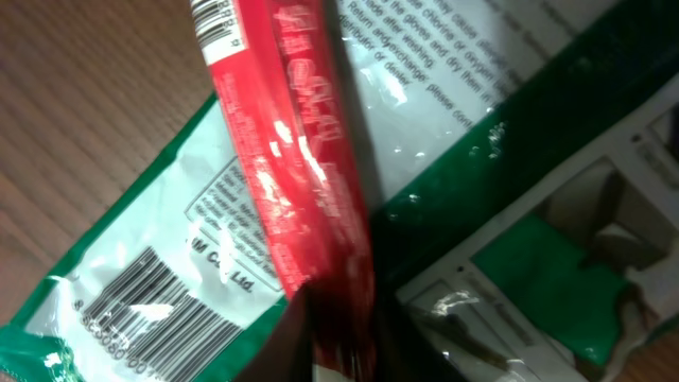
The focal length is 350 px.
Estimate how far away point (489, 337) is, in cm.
9.1
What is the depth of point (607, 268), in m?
0.08
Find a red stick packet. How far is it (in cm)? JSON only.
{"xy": [272, 69], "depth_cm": 7.2}
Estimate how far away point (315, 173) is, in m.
0.08
